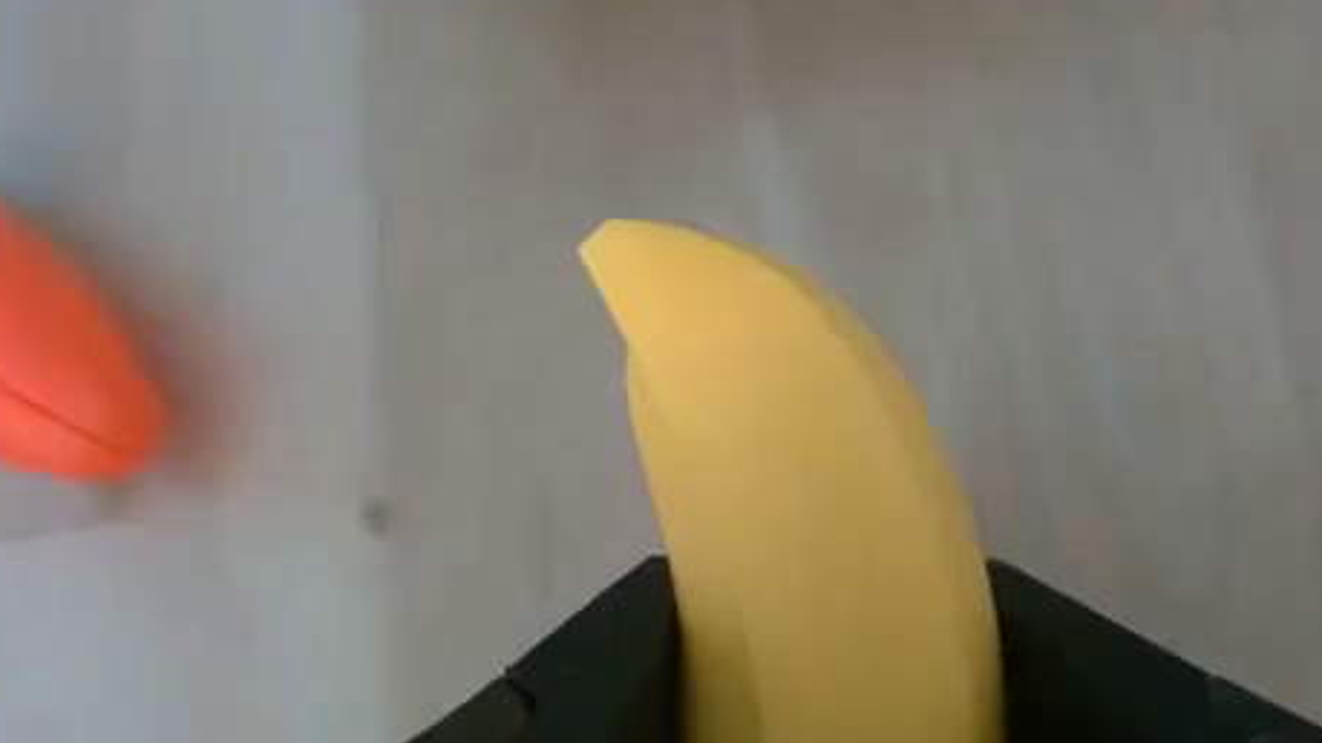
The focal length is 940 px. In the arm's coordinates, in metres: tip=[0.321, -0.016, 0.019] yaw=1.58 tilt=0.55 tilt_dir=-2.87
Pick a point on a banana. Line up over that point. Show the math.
Banana: pixel (802, 583)
Where the gripper would land: (837, 609)
Error right in the picture ≈ 0.000 m
Error up in the picture ≈ 0.002 m
Picture right, in the arm's axes = (cos(yaw), sin(yaw)) = (cos(1.58), sin(1.58)) = (-0.009, 1.000)
Picture up, in the arm's axes = (-sin(yaw), cos(yaw)) = (-1.000, -0.009)
Move = error right * picture right + error up * picture up = 0.000 * (-0.009, 1.000) + 0.002 * (-1.000, -0.009) = (-0.002, 0.000) m
Goal = tip + move = (0.321, -0.016) + (-0.002, 0.000) = (0.319, -0.016) m
Distance to move = sqrt((-0.002)^2 + 0.000^2) = 0.002 m
Lined up to begin with (within 0.02 m)? 0.002 < 0.02, so yes
